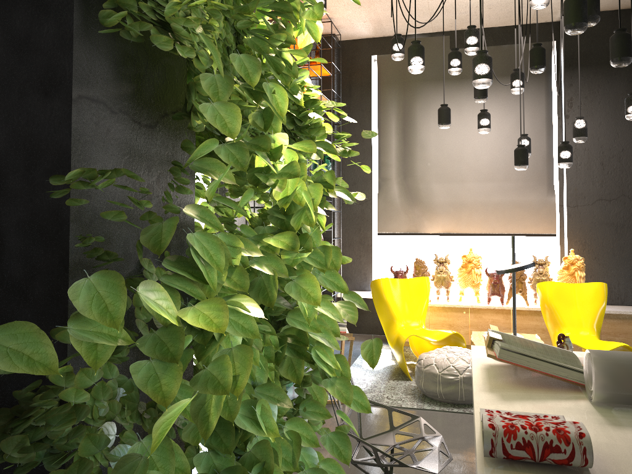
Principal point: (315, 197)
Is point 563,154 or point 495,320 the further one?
point 495,320

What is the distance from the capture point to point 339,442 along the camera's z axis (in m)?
1.13

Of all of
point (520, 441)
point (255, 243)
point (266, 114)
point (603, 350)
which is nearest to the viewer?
point (255, 243)

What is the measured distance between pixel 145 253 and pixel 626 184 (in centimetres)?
636

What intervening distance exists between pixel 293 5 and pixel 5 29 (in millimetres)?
616

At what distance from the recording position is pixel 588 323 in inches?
206

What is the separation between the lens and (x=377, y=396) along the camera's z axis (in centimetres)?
461

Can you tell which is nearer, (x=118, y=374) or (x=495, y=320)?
(x=118, y=374)

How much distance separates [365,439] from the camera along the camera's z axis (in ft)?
8.73

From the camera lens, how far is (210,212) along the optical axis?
37.7 inches

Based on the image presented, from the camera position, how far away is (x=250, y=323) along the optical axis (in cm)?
84

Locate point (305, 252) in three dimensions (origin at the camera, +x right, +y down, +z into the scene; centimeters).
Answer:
(-2, 11, 111)

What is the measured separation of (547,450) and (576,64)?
597 cm

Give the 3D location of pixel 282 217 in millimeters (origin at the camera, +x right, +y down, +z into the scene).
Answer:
(-76, 46, 1239)

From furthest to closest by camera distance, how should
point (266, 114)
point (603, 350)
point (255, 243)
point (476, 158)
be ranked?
point (476, 158) > point (603, 350) > point (266, 114) > point (255, 243)

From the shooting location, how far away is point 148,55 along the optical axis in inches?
49.6

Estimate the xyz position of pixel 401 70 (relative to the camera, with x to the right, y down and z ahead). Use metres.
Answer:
(1.13, -1.67, 7.18)

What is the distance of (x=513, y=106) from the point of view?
22.3ft

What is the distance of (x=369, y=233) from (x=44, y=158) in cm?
633

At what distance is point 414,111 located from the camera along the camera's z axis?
7.10 metres

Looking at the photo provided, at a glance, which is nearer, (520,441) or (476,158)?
(520,441)

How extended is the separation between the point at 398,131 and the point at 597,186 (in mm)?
2453

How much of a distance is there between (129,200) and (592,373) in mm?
1749
